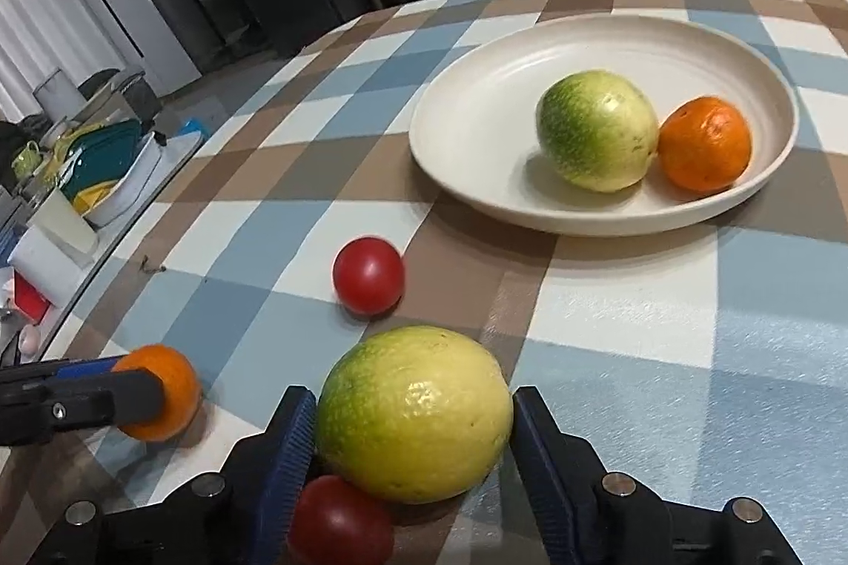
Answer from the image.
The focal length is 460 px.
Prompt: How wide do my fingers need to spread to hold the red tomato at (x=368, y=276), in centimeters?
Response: 2.9 centimeters

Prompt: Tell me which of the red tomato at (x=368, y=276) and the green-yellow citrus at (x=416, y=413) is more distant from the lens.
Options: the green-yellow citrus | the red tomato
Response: the red tomato

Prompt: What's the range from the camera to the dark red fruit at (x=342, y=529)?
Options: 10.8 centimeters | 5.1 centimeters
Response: 10.8 centimeters

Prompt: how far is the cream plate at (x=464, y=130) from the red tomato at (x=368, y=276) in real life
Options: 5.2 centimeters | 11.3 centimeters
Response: 11.3 centimeters

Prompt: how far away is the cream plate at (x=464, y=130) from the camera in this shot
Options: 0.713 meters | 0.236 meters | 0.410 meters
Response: 0.236 meters

